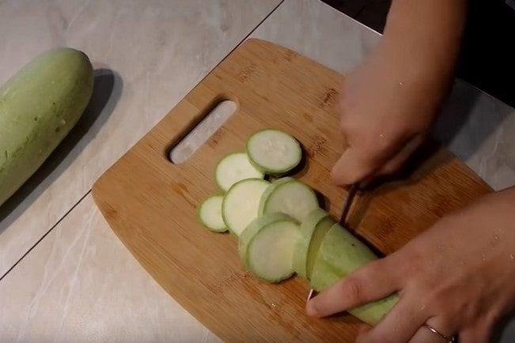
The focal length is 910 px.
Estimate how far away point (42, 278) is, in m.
0.886
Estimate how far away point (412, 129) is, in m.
0.846
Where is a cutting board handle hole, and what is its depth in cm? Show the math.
Position in the image: (202, 131)
Opposite edges: (171, 161), (234, 101)
Apparent span = sqrt((234 - 171)**2 + (161 - 101)**2) = 87 px
True span ~ 9.2 cm
Depth = focal length * true span / apparent span = 910 * 9.2 / 87 = 96.2 cm
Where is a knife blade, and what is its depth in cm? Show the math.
Position in the image: (342, 219)
Opposite edges: (306, 301), (357, 182)
Apparent span = sqrt((357 - 306)**2 + (301 - 182)**2) = 129 px
True span ~ 12.4 cm
Depth = focal length * true span / apparent span = 910 * 12.4 / 129 = 87.5 cm
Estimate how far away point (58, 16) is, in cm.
104.8
